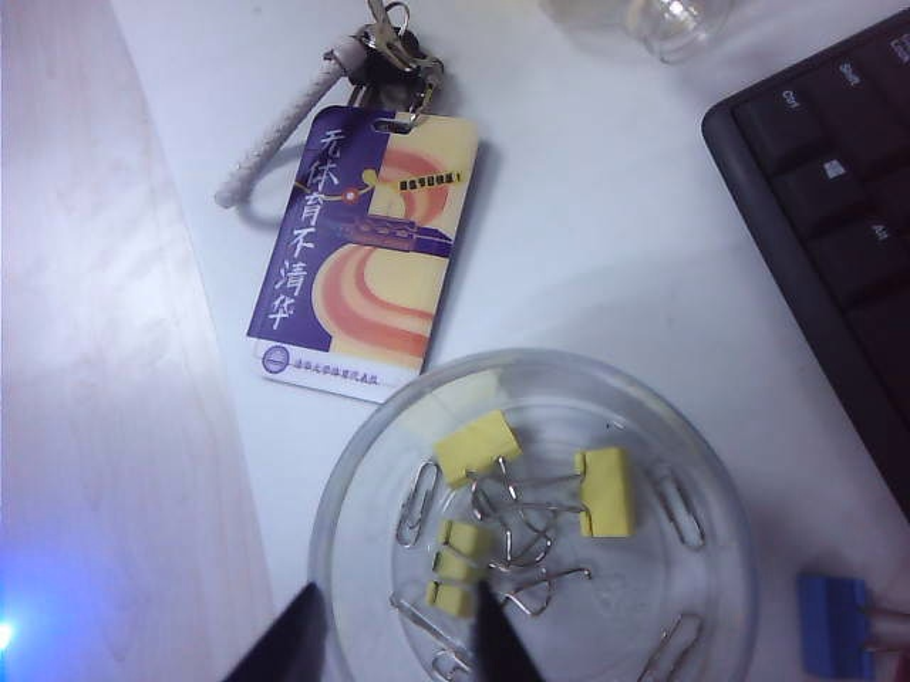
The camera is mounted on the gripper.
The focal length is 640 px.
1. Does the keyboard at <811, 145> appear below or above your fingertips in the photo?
above
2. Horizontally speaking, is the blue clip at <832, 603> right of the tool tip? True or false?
true
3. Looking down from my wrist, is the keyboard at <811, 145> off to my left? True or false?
false
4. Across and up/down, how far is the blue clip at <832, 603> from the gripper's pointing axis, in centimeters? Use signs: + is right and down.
[11, 7]
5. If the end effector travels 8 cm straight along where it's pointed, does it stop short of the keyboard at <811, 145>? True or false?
true
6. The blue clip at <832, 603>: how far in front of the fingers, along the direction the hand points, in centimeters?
5
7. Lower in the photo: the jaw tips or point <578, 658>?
point <578, 658>
